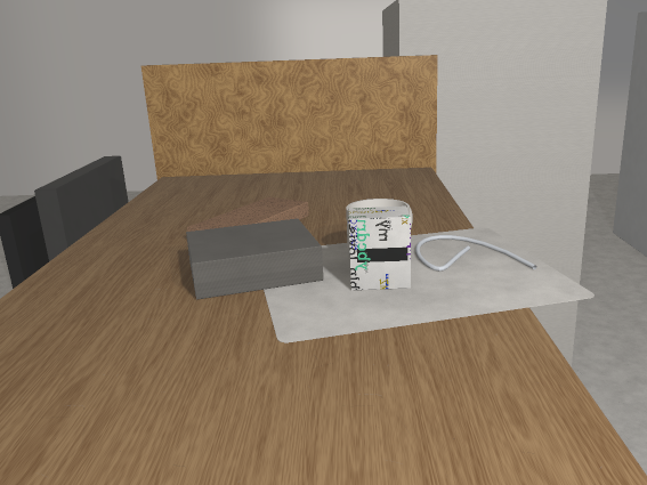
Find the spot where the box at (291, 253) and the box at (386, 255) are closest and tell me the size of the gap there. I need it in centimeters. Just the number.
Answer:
3.5
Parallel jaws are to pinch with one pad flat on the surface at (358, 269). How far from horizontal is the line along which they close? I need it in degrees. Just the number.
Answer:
0
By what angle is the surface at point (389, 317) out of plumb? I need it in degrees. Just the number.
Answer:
90
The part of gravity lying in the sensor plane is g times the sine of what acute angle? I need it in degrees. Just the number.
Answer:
71
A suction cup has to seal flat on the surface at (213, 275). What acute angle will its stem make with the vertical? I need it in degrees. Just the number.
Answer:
90
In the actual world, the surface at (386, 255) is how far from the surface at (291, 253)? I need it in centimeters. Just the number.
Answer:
11.9
